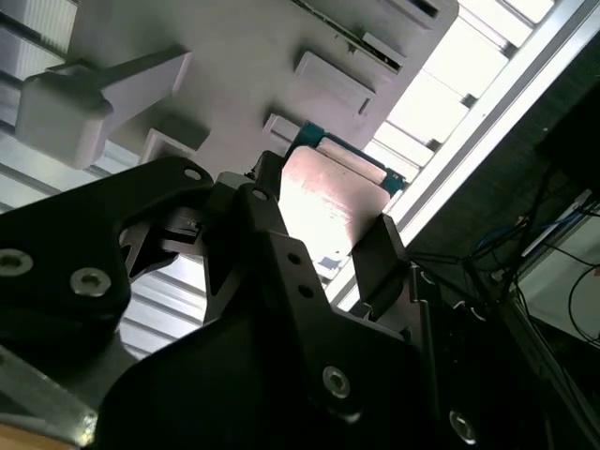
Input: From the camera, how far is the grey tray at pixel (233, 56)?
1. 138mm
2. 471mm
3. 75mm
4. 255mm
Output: 4
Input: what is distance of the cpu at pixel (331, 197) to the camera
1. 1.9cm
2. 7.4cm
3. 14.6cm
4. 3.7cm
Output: 3
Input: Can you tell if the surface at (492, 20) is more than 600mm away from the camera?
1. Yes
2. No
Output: 2
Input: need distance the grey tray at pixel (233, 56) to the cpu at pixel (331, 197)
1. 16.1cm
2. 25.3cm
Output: 1
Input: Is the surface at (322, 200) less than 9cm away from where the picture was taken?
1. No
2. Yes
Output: 1
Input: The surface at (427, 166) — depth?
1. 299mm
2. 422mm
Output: 1
